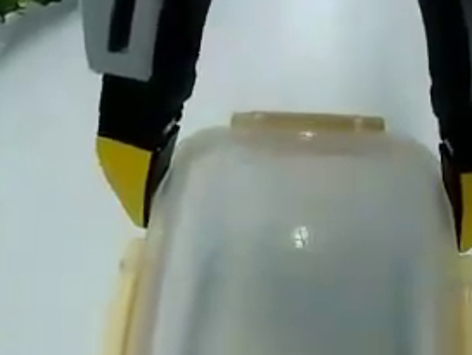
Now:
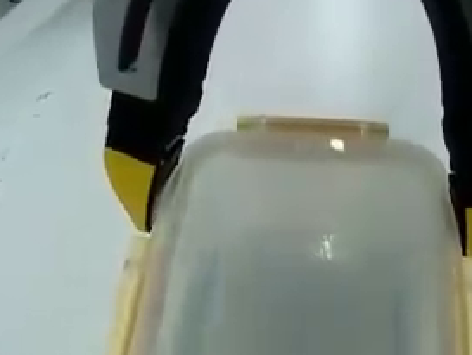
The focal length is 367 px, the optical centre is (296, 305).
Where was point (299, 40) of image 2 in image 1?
hidden
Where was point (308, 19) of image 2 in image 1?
hidden
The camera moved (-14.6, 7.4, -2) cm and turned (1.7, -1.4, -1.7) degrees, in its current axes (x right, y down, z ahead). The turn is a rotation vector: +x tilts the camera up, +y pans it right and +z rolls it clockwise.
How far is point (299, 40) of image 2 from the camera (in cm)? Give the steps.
In image 1: hidden, so can't triangulate
Depth by eye ≈ 27.7 cm
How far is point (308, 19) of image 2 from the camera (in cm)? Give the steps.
In image 1: hidden, so can't triangulate
Depth by eye ≈ 29.4 cm
